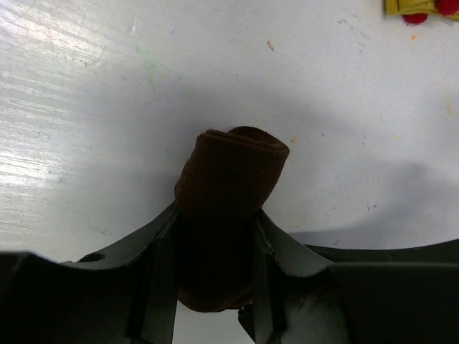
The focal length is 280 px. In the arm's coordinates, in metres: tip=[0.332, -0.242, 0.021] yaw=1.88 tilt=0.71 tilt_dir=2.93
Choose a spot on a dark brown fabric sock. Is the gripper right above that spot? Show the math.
Dark brown fabric sock: pixel (232, 171)
Going straight down, the gripper lands at: (217, 207)
Error right in the picture ≈ -0.004 m
Error up in the picture ≈ 0.027 m
Picture right, in the arm's axes = (cos(yaw), sin(yaw)) = (cos(1.88), sin(1.88)) = (-0.304, 0.953)
Picture up, in the arm's axes = (-sin(yaw), cos(yaw)) = (-0.953, -0.304)
Move = error right * picture right + error up * picture up = -0.004 * (-0.304, 0.953) + 0.027 * (-0.953, -0.304) = (-0.025, -0.012) m
Target = tip + move = (0.332, -0.242) + (-0.025, -0.012) = (0.307, -0.254) m
Distance to move = sqrt((-0.025)^2 + (-0.012)^2) = 0.028 m
Lined up (within 0.02 m)? 0.028 >= 0.02, so no
